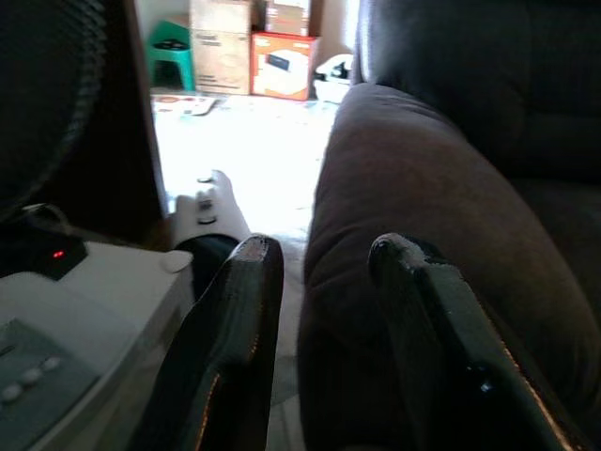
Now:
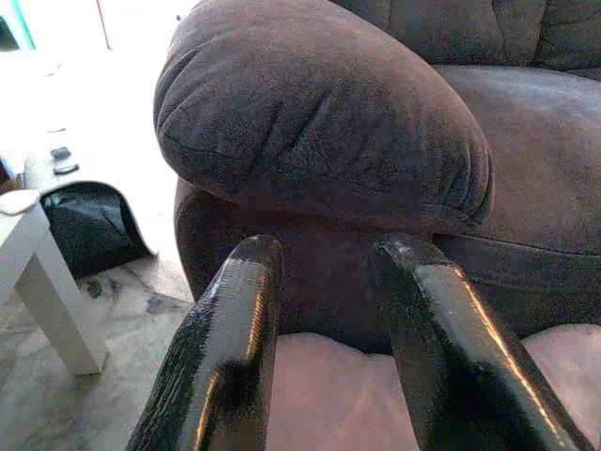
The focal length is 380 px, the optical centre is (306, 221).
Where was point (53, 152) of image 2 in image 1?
[199, 203]
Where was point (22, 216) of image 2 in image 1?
[177, 275]
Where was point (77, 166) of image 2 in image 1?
[215, 219]
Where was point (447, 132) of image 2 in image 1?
[556, 338]
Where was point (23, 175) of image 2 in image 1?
[173, 216]
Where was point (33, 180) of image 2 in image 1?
[181, 224]
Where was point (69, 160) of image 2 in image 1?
[210, 211]
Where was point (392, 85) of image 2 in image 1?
[509, 292]
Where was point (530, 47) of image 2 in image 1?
out of view
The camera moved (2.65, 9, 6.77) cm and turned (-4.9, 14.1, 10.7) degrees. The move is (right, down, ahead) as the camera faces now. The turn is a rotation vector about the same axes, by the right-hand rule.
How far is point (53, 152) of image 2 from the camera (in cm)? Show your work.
In image 1: (199, 203)
Lens distortion: small
Corrected for the turn = (199, 203) rotated by (4.9, -14.1, -10.7) degrees = (83, 198)
Parallax in y = 198 - 152 = 46 px
Pixels from centre = 198 - 221 = -23 px
Depth = (focal length · move down - pixels from centre · move ahead) / parallax = (380 · 9 - (-23) · 6.77) / 46 = (3420 - (-155.71)) / 46 = 3575.71 / 46 = 77.7 cm
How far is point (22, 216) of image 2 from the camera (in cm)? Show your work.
In image 1: (177, 275)
Lens distortion: small
Corrected for the turn = (177, 275) rotated by (4.9, -14.1, -10.7) degrees = (75, 282)
Parallax in y = 282 - 216 = 66 px
Pixels from centre = 282 - 221 = 61 px
Depth = (focal length · move down - pixels from centre · move ahead) / parallax = (380 · 9 - 61 · 6.77) / 66 = (3420 - 412.97) / 66 = 3007.03 / 66 = 45.6 cm
